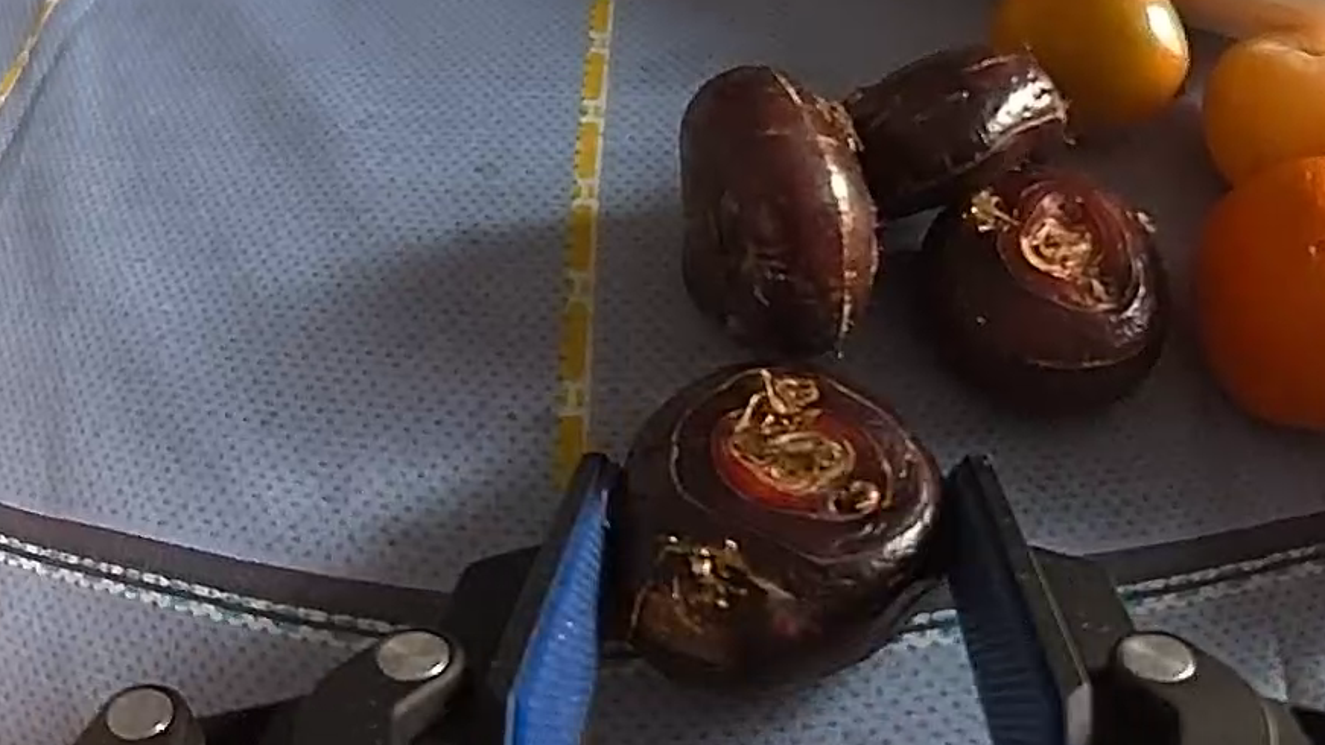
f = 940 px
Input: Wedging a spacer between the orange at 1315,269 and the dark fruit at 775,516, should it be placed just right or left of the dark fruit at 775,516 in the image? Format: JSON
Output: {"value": "right"}
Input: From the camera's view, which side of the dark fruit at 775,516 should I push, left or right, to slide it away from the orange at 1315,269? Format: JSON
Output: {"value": "right"}
